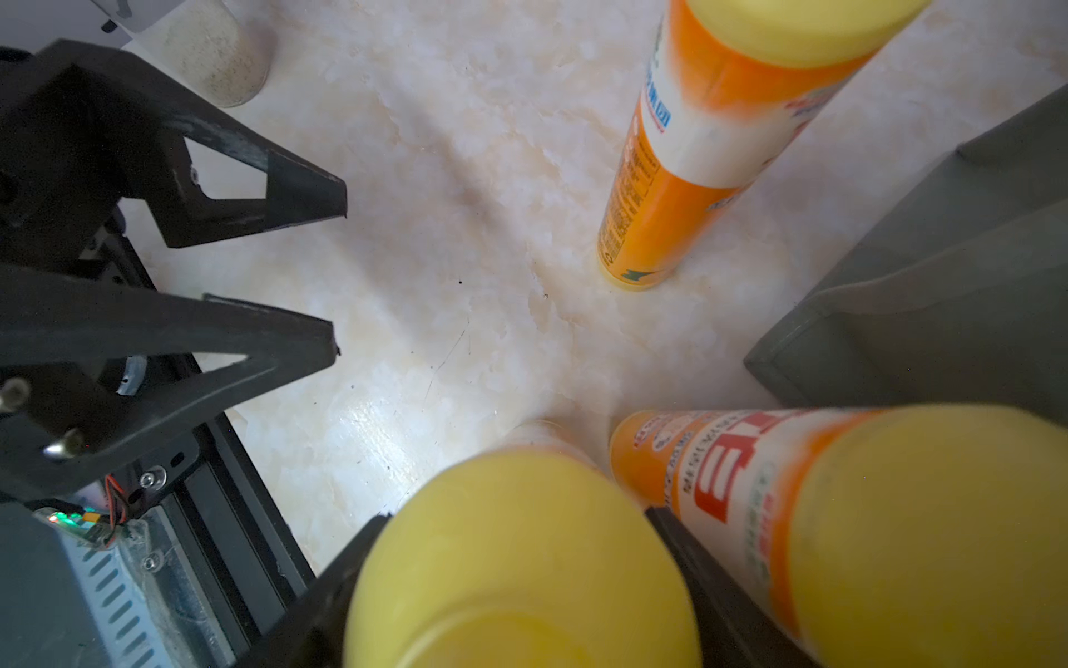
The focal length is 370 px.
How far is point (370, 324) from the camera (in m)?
0.28
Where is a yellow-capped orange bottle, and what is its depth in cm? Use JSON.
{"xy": [751, 63], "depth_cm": 8.6}
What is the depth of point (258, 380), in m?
0.11
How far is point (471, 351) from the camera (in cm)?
26.5
